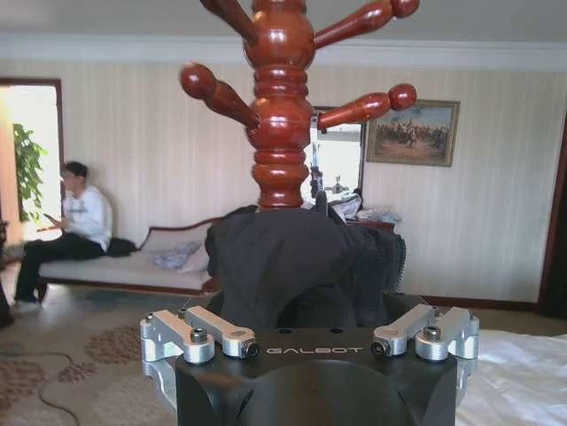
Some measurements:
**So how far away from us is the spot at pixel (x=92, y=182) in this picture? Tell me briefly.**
Close to 12.0 ft.

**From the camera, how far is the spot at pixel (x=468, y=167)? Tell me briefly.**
11.0 ft.

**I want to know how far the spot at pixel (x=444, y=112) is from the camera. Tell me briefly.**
Its depth is about 10.8 ft.

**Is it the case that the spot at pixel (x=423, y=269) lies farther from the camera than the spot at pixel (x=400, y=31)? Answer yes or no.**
yes

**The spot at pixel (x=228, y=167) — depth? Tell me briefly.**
Maybe 11.6 ft.

